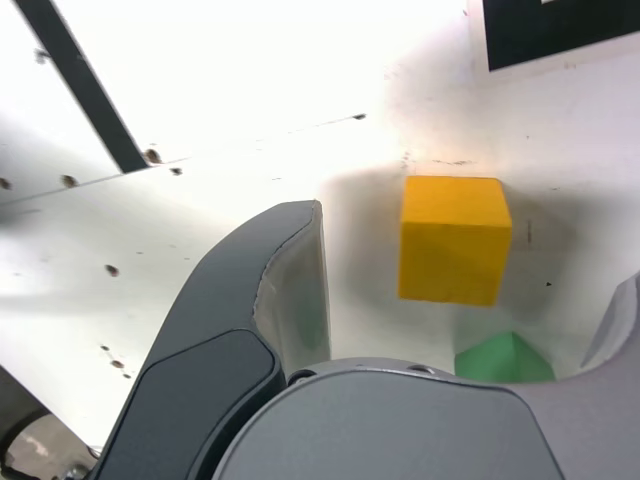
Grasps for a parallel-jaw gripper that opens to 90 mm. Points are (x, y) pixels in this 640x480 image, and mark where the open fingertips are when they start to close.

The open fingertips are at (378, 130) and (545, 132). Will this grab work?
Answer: No

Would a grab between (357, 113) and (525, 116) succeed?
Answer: No

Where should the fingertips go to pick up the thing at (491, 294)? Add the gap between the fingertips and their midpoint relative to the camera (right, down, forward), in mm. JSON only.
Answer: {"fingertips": [[377, 221], [521, 228]], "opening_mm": 61, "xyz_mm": [58, -7, 173]}

